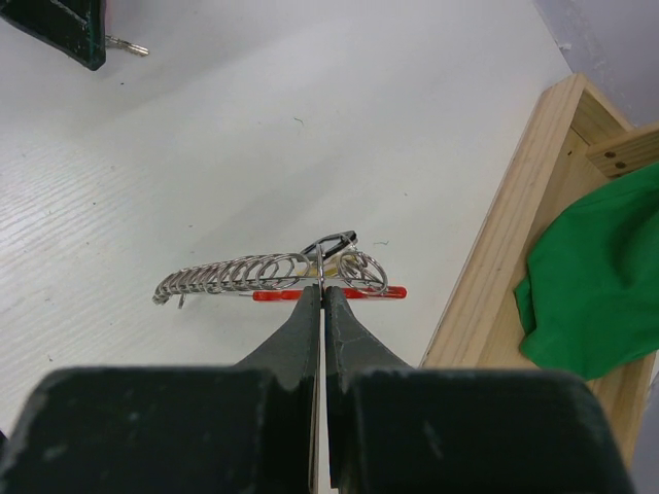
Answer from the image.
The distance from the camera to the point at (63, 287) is 27.4 centimeters.
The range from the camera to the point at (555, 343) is 41.4 centimeters.
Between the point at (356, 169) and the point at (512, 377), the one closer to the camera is the point at (512, 377).
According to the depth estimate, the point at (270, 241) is 33.7 centimeters from the camera.
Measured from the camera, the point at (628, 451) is 40.4 centimeters away.
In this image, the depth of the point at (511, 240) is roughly 37.7 centimeters.
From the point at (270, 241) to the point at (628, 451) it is 41.7 centimeters.
